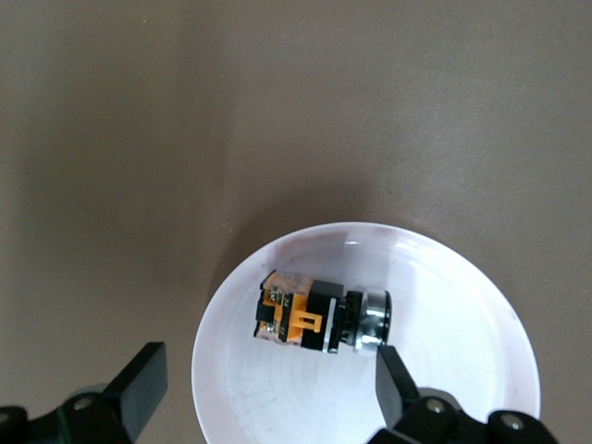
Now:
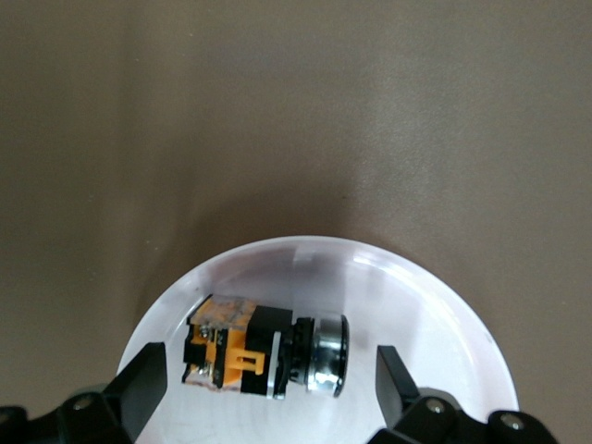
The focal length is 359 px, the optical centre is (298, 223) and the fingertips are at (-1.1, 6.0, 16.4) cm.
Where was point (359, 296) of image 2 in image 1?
[401, 275]
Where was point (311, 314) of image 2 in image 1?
[359, 288]
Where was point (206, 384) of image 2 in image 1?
[273, 338]
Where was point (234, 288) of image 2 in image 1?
[294, 265]
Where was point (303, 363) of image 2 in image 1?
[353, 326]
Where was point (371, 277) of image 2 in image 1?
[411, 261]
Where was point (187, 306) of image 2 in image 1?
[254, 279]
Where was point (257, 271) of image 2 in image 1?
[314, 251]
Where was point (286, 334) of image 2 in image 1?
[340, 300]
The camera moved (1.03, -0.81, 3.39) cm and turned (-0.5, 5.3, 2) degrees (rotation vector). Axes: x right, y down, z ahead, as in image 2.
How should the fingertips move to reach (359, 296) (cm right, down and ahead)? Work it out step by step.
Same point in image 1: (401, 275)
Lens distortion: small
With the camera's turn undone = (401, 275) rotated by (0.5, -5.3, -2) degrees = (367, 268)
Disparity in y = 268 − 296 = -28 px
Pixels from centre = 268 − 223 = 45 px
Depth = (focal length × move down − pixels from centre × move ahead) ÷ disparity = (359 × (-0.81) − 45 × 3.39) ÷ (-28) = (-290.79 − 152.55) ÷ (-28) = -443.34 ÷ (-28) = 15.8 cm
Right of the camera = (x − centre x) × depth ÷ focal length = (359 − 298) × 15.8 ÷ 359 = 2.7 cm
Down from the camera = (y − centre y) × depth ÷ focal length = (296 − 223) × 15.8 ÷ 359 = 3.2 cm
Offset = (right, down, depth) − fingertips = (2.7, 3.2, 15.8) − (-1.1, 6.0, 16.4) = (3.8, -2.8, -0.6) cm
Would the fingertips close on that exact spot? no
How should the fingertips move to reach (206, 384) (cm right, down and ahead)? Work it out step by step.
Same point in image 1: (273, 338)
Lens distortion: small
With the camera's turn undone = (273, 338) rotated by (0.5, -5.3, -2) degrees = (243, 337)
Disparity in y = 337 − 384 = -47 px
Pixels from centre = 337 − 223 = 114 px
Depth = (focal length × move down − pixels from centre × move ahead) ÷ disparity = (359 × (-0.81) − 114 × 3.39) ÷ (-47) = (-290.79 − 386.46) ÷ (-47) = -677.25 ÷ (-47) = 14.4 cm
Right of the camera = (x − centre x) × depth ÷ focal length = (206 − 298) × 14.4 ÷ 359 = -3.7 cm
Down from the camera = (y − centre y) × depth ÷ focal length = (384 − 223) × 14.4 ÷ 359 = 6.5 cm
Offset = (right, down, depth) − fingertips = (-3.7, 6.5, 14.4) − (-1.1, 6.0, 16.4) = (-2.6, 0.5, -2.0) cm
Would the fingertips close on that exact spot? maybe
